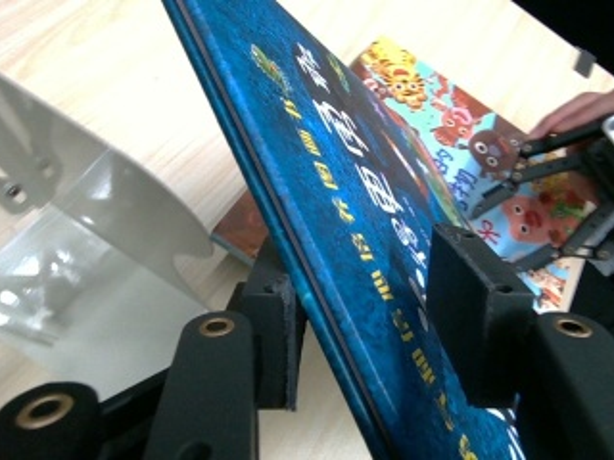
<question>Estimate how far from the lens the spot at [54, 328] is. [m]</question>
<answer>0.276 m from the camera.</answer>
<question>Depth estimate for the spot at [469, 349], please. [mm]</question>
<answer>Depth: 79 mm.</answer>
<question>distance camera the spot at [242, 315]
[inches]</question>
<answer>Around 2.8 in.</answer>
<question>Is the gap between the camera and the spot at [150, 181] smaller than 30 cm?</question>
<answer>yep</answer>
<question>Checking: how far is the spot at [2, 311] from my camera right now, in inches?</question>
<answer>I'd estimate 10.8 in.</answer>
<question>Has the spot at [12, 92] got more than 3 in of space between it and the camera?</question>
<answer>yep</answer>
